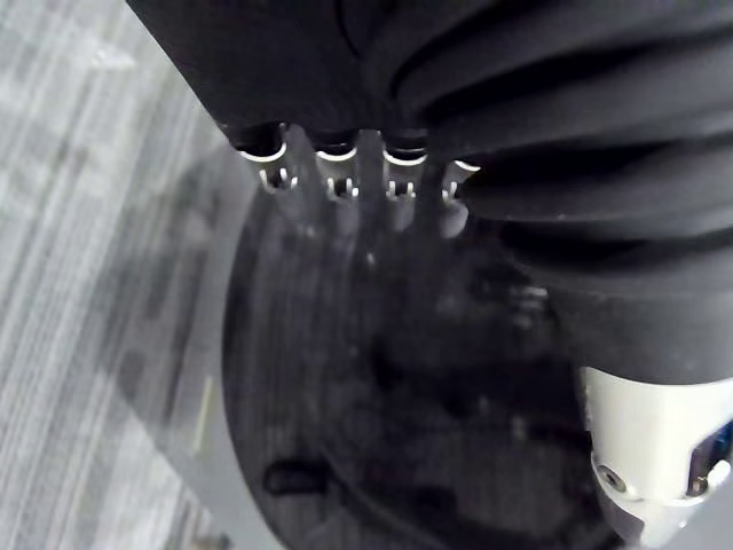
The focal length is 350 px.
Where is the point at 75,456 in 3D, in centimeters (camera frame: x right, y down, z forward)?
(-41.4, 23.5, 47.4)

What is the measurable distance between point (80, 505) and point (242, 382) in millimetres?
377

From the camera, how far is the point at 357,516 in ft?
0.826

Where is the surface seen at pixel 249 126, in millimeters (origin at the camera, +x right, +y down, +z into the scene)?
(-35, -44, 96)

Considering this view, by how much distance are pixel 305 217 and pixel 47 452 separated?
47.9 cm

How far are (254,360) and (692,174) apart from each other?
337mm

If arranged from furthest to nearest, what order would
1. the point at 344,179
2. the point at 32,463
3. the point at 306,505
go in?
the point at 32,463 > the point at 306,505 > the point at 344,179

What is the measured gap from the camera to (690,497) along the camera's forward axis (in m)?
0.089

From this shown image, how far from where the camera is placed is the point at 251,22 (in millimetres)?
60

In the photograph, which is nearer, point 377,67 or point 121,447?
point 377,67

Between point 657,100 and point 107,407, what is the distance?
0.657 meters

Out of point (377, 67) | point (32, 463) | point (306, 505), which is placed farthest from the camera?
point (32, 463)

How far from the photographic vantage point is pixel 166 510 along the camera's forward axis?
54.8 cm

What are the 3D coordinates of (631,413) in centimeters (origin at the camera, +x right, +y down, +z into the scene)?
(5.9, 2.9, 7.9)

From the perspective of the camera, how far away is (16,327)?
1.447ft

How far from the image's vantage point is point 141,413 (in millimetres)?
531

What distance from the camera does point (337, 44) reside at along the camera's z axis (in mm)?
61

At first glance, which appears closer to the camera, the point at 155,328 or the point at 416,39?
the point at 416,39

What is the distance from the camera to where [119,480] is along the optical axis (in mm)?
508

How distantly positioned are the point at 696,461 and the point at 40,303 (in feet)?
2.114

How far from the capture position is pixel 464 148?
6.0cm

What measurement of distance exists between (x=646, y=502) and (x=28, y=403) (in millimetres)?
638

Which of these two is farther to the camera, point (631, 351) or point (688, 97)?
point (631, 351)
